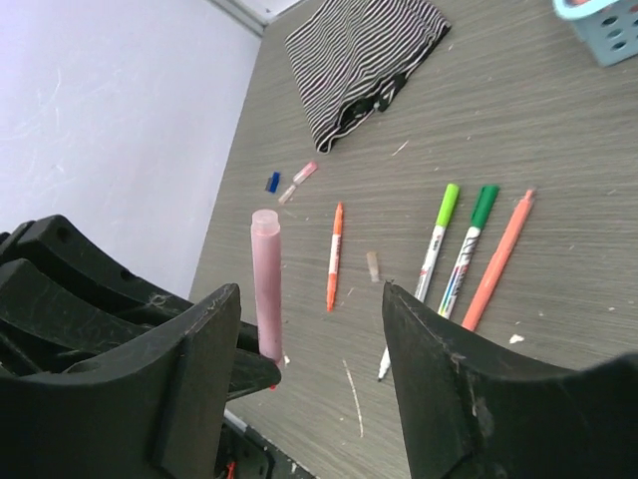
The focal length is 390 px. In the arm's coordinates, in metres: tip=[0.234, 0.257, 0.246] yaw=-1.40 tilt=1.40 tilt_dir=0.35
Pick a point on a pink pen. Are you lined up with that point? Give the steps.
Pink pen: pixel (264, 230)
Going straight down, the gripper lands at: (531, 360)
Offset right in the picture ≈ -0.002 m
Offset up in the picture ≈ 0.020 m
Picture right, in the arm's axes = (cos(yaw), sin(yaw)) = (cos(-1.40), sin(-1.40)) = (0.170, -0.985)
Picture up, in the arm's axes = (-sin(yaw), cos(yaw)) = (0.985, 0.170)
Move = offset right * picture right + offset up * picture up = -0.002 * (0.170, -0.985) + 0.020 * (0.985, 0.170) = (0.019, 0.005) m
Goal = tip + move = (0.234, 0.257) + (0.019, 0.005) = (0.253, 0.262) m
Length of the move = sqrt(0.019^2 + 0.005^2) = 0.01965 m
Lined up (within 0.02 m)? 0.01965 < 0.02, so yes
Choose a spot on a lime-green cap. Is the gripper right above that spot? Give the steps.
Lime-green cap: pixel (451, 195)
Going straight down, the gripper lands at: (531, 360)
Offset right in the picture ≈ -0.030 m
Offset up in the picture ≈ 0.153 m
Picture right, in the arm's axes = (cos(yaw), sin(yaw)) = (cos(-1.40), sin(-1.40)) = (0.170, -0.985)
Picture up, in the arm's axes = (-sin(yaw), cos(yaw)) = (0.985, 0.170)
Move = offset right * picture right + offset up * picture up = -0.030 * (0.170, -0.985) + 0.153 * (0.985, 0.170) = (0.146, 0.056) m
Goal = tip + move = (0.234, 0.257) + (0.146, 0.056) = (0.380, 0.313) m
Length of the move = sqrt(0.146^2 + 0.056^2) = 0.156 m
Lined up (within 0.02 m)? 0.156 >= 0.02, so no
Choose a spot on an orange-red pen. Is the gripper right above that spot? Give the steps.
Orange-red pen: pixel (333, 269)
Going straight down, the gripper lands at: (531, 360)
Offset right in the picture ≈ -0.191 m
Offset up in the picture ≈ 0.126 m
Picture right, in the arm's axes = (cos(yaw), sin(yaw)) = (cos(-1.40), sin(-1.40)) = (0.170, -0.985)
Picture up, in the arm's axes = (-sin(yaw), cos(yaw)) = (0.985, 0.170)
Move = offset right * picture right + offset up * picture up = -0.191 * (0.170, -0.985) + 0.126 * (0.985, 0.170) = (0.092, 0.210) m
Goal = tip + move = (0.234, 0.257) + (0.092, 0.210) = (0.326, 0.467) m
Length of the move = sqrt(0.092^2 + 0.210^2) = 0.229 m
Lined up (within 0.02 m)? 0.229 >= 0.02, so no
